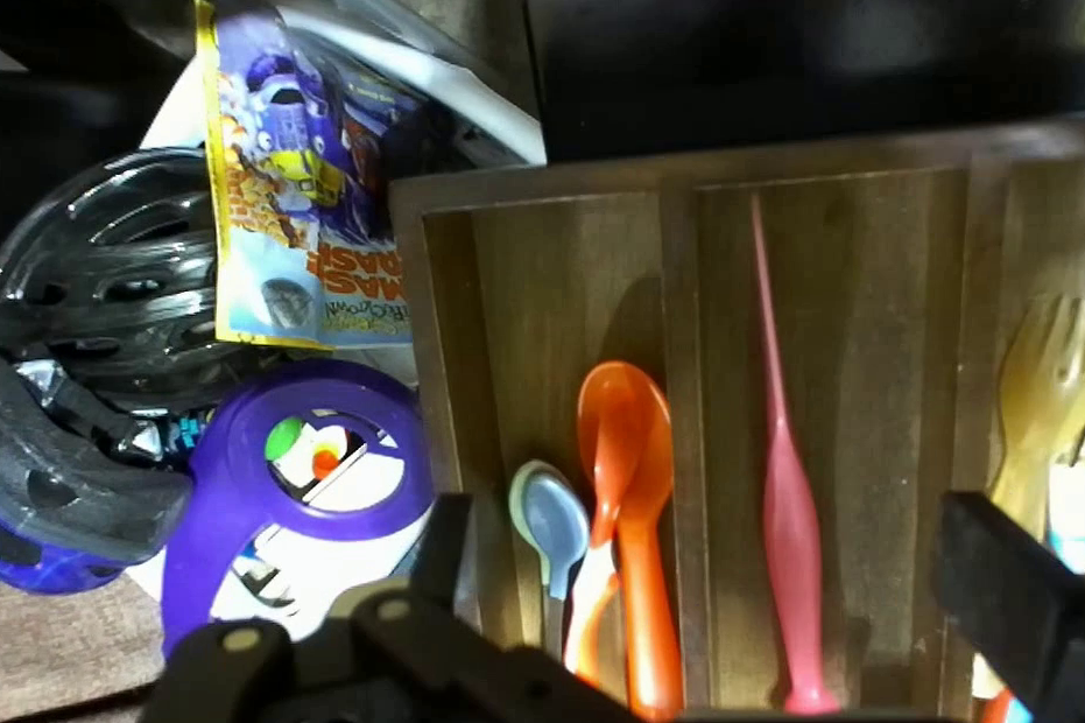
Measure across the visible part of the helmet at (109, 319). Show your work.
Physical size ≈ 17.6 cm
Edge pixels: (60, 186), (142, 407)
Size in pixels = √((142 - 60)² + (407 - 186)²) = 236 px
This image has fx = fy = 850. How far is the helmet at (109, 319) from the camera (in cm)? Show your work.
Depth = focal length × physical size / size in pixels = 850 × 17.6 / 236 = 63.4 cm
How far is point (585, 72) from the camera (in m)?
0.24
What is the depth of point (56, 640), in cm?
84.4
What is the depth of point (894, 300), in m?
0.25
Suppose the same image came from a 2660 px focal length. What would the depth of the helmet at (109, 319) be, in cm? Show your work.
Depth = focal length × physical size / size in pixels = 2660 × 17.6 / 236 = 198.4 cm
